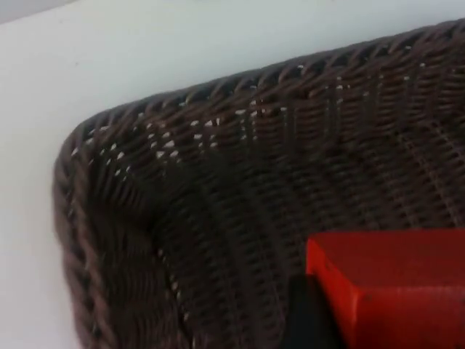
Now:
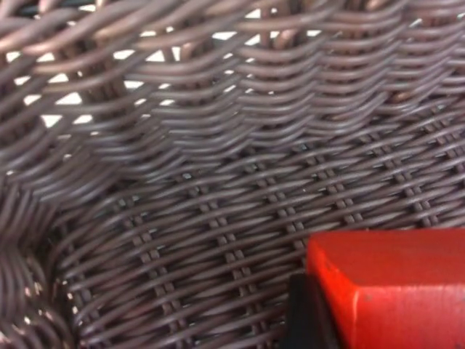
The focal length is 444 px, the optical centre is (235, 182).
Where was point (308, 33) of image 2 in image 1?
[281, 109]
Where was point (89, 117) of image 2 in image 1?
[177, 152]
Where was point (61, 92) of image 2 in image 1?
[166, 140]
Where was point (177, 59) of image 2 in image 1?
[218, 124]
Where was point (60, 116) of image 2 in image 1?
[164, 152]
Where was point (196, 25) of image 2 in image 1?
[226, 109]
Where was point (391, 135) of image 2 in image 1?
[342, 161]
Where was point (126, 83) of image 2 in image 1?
[194, 135]
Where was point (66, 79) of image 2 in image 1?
[169, 135]
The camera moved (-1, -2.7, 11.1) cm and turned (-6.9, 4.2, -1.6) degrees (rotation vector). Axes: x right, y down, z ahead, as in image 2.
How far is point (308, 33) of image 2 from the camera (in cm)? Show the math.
Same point in image 1: (281, 109)
Lens distortion: small
With the camera's turn undone = (281, 109) rotated by (6.9, -4.2, 1.6) degrees = (252, 54)
Disparity in x = 252 − 308 = -56 px
Pixels from centre = 252 − 235 = 17 px
Depth = (focal length × move right − pixels from centre × move ahead) ÷ disparity = (444 × (-1) − 17 × 11.1) ÷ (-56) = (-444 − 188.7) ÷ (-56) = -632.7 ÷ (-56) = 11.3 cm
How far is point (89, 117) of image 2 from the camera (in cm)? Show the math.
Same point in image 1: (177, 152)
Lens distortion: small
With the camera's turn undone = (177, 152) rotated by (6.9, -4.2, 1.6) degrees = (144, 95)
Disparity in x = 144 − 89 = 55 px
Pixels from centre = 144 − 235 = -91 px
Depth = (focal length × move right − pixels from centre × move ahead) ÷ disparity = (444 × (-1) − (-91) × 11.1) ÷ 55 = (-444 − (-1010.1)) ÷ 55 = 566.1 ÷ 55 = 10.3 cm
